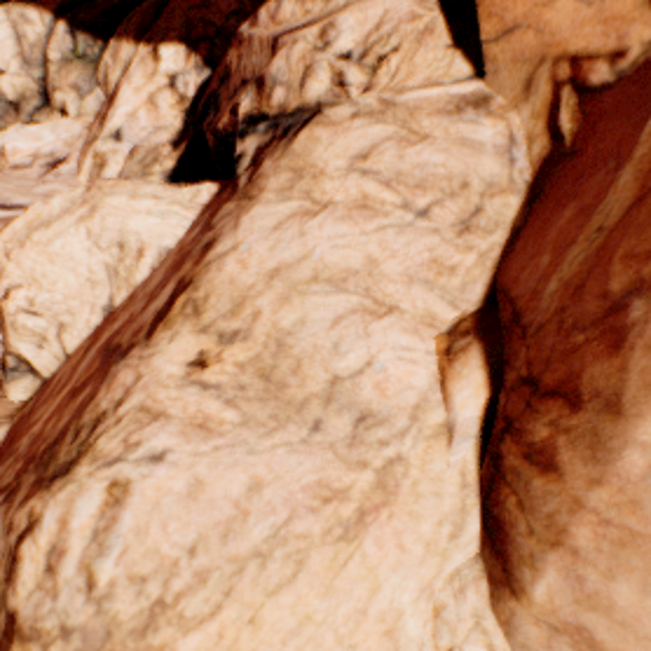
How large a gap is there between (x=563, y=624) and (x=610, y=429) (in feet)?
4.65

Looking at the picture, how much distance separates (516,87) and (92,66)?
10813mm

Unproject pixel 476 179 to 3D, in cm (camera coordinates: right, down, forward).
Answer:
(145, -136, 733)

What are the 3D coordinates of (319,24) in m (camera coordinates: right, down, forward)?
(-0.06, -3.39, 9.04)

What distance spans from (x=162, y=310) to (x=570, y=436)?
147 inches

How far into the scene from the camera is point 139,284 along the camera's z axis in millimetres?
8381

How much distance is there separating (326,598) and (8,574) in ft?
8.04

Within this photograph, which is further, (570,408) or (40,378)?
(40,378)

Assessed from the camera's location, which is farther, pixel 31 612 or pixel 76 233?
pixel 76 233

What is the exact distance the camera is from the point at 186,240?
8.11 metres

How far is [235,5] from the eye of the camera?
546 inches

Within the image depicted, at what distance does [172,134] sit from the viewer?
45.4 ft

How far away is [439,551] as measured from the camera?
5713mm

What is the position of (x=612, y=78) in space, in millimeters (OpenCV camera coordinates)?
(2581, -2175, 6981)

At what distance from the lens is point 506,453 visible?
5.71 metres

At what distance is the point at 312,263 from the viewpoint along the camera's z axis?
675 centimetres

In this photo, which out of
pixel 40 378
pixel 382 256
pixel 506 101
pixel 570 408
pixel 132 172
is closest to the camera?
pixel 570 408

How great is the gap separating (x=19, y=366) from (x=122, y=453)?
13.0 ft

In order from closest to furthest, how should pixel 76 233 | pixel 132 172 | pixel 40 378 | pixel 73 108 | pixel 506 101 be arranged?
pixel 506 101, pixel 76 233, pixel 40 378, pixel 132 172, pixel 73 108

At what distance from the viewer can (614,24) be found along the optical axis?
7.13 metres

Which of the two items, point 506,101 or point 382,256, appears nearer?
point 382,256

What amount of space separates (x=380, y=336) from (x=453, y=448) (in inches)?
45.6

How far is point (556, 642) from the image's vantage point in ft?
16.8
